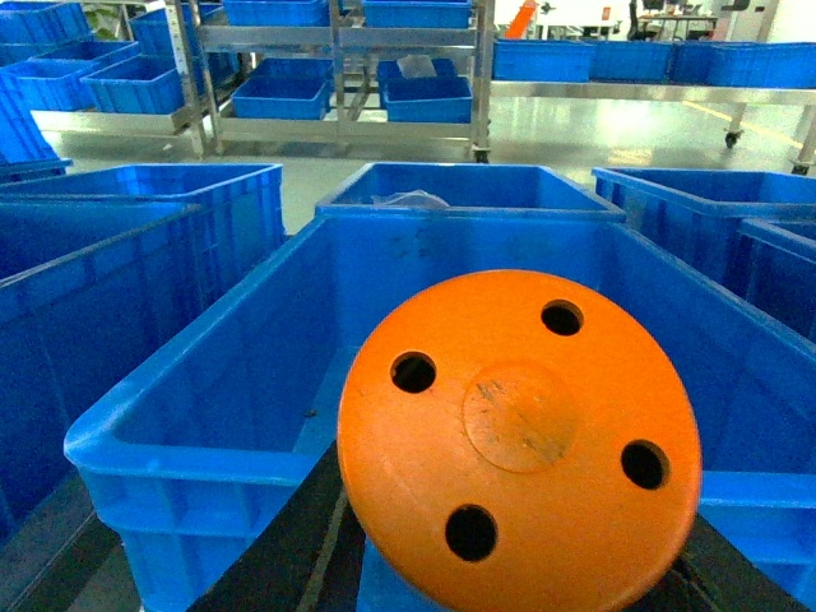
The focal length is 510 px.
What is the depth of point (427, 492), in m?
0.063
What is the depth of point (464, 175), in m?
0.975
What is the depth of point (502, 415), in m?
0.063
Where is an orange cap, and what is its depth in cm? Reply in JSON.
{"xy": [519, 440], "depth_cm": 6.3}
